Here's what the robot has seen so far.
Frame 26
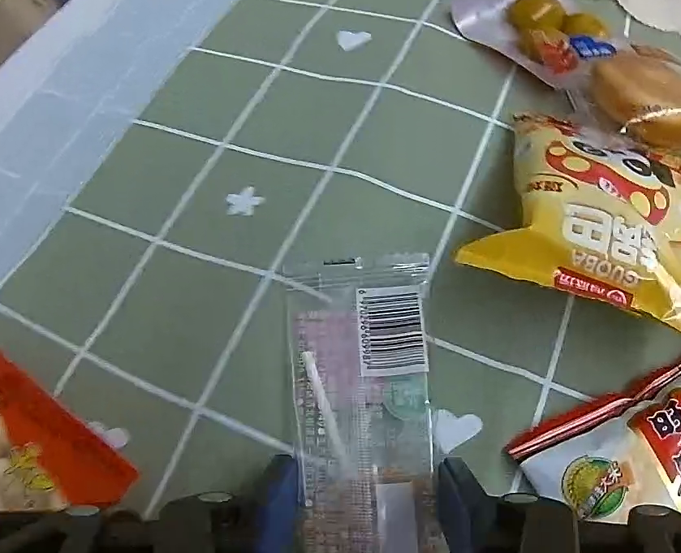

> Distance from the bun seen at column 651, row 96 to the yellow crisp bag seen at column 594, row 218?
Approximately 8.3 cm.
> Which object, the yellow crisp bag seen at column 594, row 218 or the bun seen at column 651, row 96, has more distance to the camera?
The bun.
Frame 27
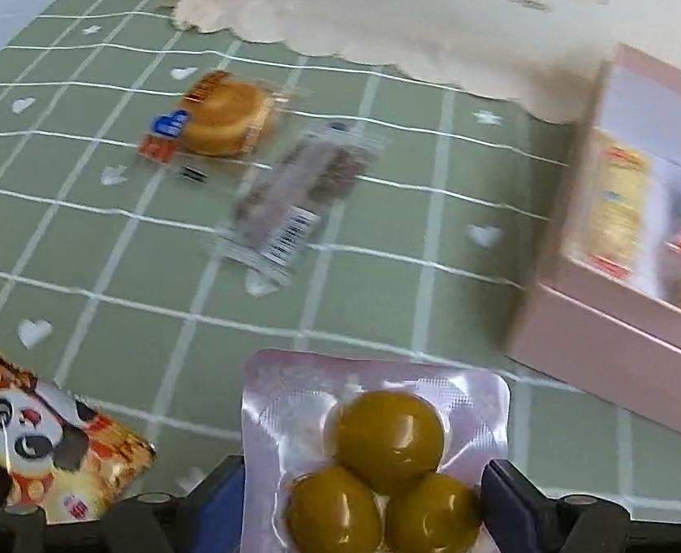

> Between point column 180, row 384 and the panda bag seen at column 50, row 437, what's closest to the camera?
The panda bag seen at column 50, row 437.
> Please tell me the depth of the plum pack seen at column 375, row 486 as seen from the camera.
Approximately 12.9 cm.
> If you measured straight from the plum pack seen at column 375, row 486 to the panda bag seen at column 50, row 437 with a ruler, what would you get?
Approximately 13.0 cm.
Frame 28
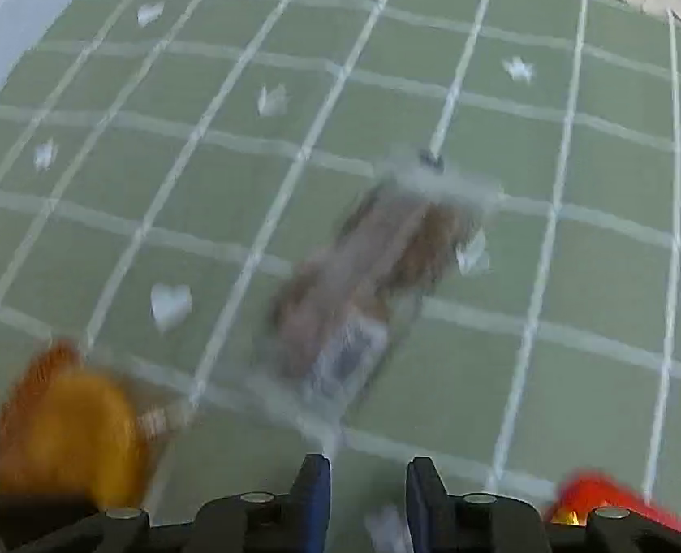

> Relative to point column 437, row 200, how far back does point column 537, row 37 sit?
Approximately 4.2 cm.
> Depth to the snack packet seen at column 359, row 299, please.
Approximately 19.9 cm.
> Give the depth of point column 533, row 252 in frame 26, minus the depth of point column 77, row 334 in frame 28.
-3.8 cm.
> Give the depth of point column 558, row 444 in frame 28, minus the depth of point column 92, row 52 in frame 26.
-10.6 cm.
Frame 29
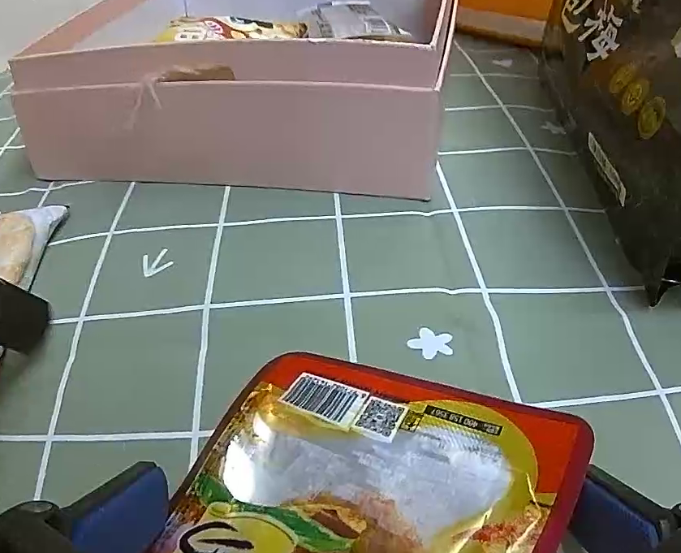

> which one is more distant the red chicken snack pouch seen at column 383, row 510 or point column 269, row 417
Point column 269, row 417.
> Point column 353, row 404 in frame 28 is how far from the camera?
Approximately 18.1 cm.
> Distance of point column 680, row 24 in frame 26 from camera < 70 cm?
Yes.
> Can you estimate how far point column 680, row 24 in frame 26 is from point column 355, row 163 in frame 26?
Approximately 21.1 cm.
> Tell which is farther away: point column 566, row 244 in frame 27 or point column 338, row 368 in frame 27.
Point column 566, row 244 in frame 27.
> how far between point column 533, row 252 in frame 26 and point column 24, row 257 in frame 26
Approximately 18.1 cm.
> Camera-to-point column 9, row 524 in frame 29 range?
Approximately 7.5 cm.
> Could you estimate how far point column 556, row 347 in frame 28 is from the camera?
Approximately 18.3 cm.
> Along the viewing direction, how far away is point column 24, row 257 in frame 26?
Approximately 20.8 cm.
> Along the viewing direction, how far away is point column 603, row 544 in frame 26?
Approximately 8.0 cm.
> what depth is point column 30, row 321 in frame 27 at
Approximately 24.6 cm.
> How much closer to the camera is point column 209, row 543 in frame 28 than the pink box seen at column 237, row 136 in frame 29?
16.9 cm.
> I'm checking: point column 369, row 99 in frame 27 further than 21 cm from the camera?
Yes.
